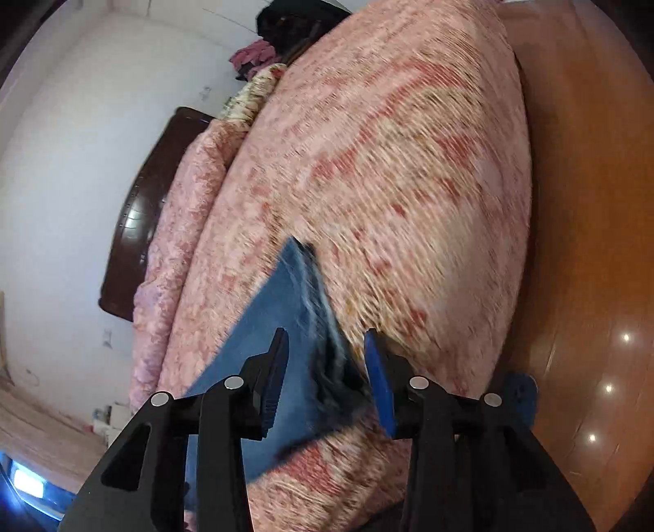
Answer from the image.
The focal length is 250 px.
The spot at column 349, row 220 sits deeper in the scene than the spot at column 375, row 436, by 58 millimetres.
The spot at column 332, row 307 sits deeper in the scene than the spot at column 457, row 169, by 45 millimetres.
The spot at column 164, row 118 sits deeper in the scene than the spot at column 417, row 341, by 1398 millimetres.
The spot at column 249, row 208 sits 409 millimetres from the camera.
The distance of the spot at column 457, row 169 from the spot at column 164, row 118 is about 2378 millimetres.
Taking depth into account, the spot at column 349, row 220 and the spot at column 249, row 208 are 291 millimetres apart.
